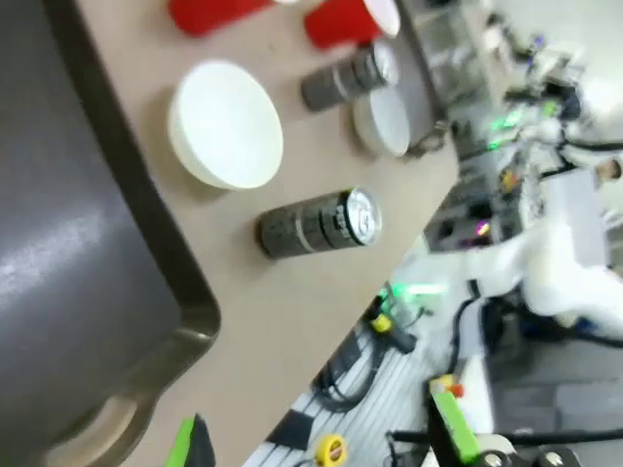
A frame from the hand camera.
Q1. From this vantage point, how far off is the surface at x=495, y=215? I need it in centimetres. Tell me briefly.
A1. The depth of the surface at x=495, y=215 is 229.0 centimetres.

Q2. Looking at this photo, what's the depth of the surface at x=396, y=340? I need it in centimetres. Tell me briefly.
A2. The surface at x=396, y=340 is at a depth of 83.4 centimetres.

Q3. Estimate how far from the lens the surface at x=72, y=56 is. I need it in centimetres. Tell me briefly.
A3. From where the picture was taken, the surface at x=72, y=56 is about 25.7 centimetres away.

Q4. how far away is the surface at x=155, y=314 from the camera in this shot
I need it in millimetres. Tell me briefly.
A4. The surface at x=155, y=314 appears at a camera distance of 300 millimetres.

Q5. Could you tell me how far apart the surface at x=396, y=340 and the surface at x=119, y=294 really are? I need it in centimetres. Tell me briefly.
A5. Taking depth into account, the surface at x=396, y=340 and the surface at x=119, y=294 are 66.6 centimetres apart.

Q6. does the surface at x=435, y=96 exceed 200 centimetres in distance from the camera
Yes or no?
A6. no

